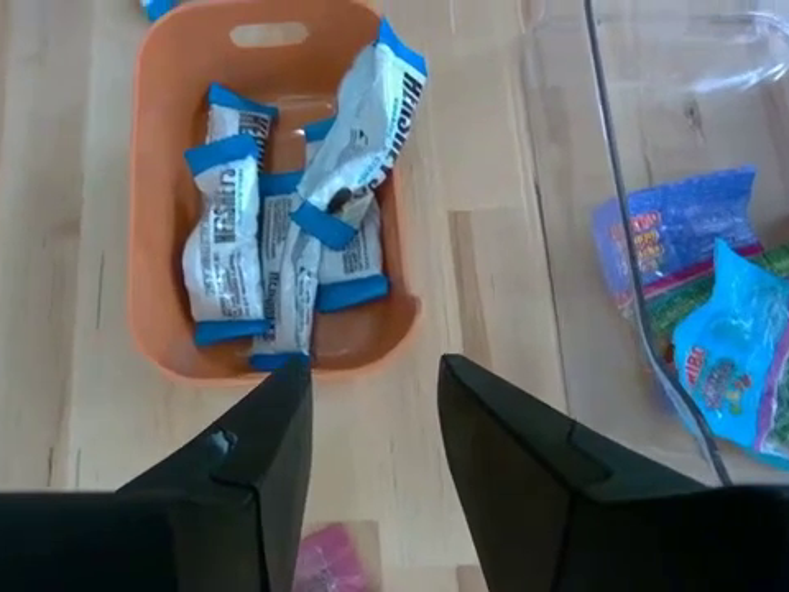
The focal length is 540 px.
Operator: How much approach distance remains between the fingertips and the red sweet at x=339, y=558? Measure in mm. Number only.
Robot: 71
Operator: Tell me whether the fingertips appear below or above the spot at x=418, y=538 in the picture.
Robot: above
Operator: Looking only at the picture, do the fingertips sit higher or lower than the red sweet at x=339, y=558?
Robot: higher
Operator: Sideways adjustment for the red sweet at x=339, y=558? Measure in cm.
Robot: left: 1.0
